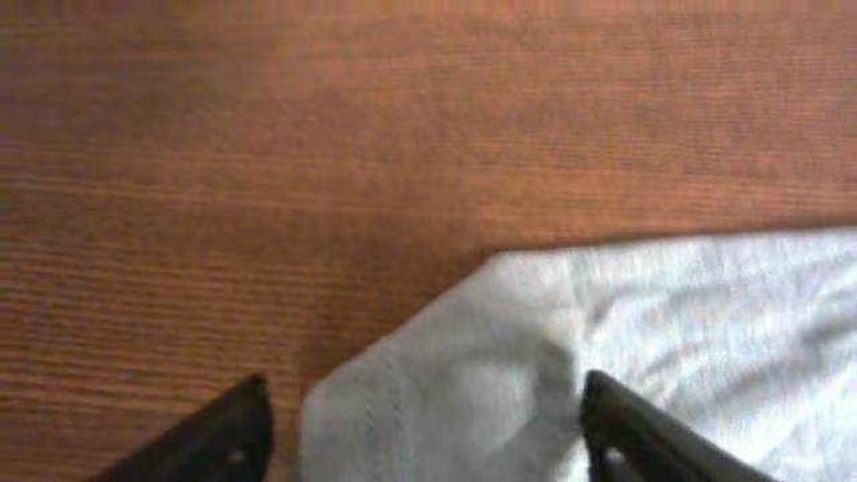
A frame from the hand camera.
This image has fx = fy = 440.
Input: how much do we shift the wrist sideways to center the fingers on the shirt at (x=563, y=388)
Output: Right by 32 millimeters.
